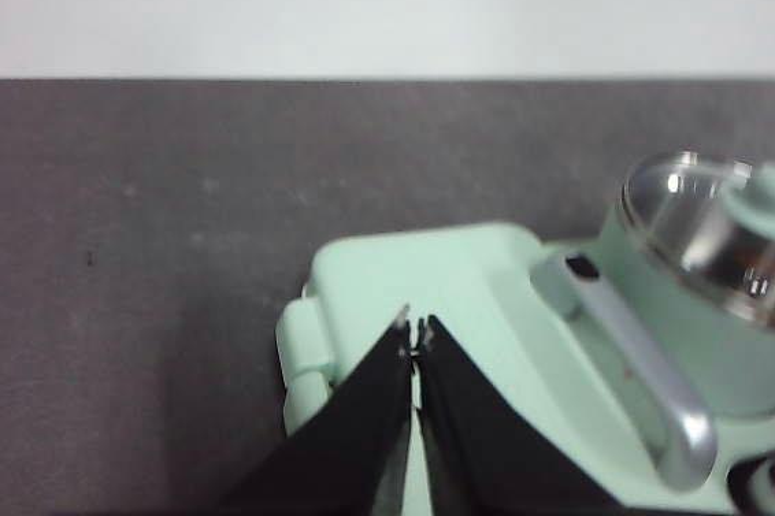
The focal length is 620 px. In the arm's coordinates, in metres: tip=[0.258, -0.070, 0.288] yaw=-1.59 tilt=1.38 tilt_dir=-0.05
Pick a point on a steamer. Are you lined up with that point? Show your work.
Steamer: pixel (715, 311)
Going straight down, the gripper lands: below the picture
Offset right in the picture ≈ 0.185 m
Offset up in the picture ≈ 0.170 m
Picture right, in the arm's axes = (cos(yaw), sin(yaw)) = (cos(-1.59), sin(-1.59)) = (-0.019, -1.000)
Picture up, in the arm's axes = (-sin(yaw), cos(yaw)) = (1.000, -0.019)
Move = offset right × picture right + offset up × picture up = 0.185 × (-0.019, -1.000) + 0.170 × (1.000, -0.019) = (0.166, -0.188) m
Target = tip + move = (0.258, -0.070) + (0.166, -0.188) = (0.424, -0.258) m
Length of the move = √(0.166² + (-0.188)²) = 0.251 m
Lined up (within 0.02 m)? 0.251 ≥ 0.02, so no
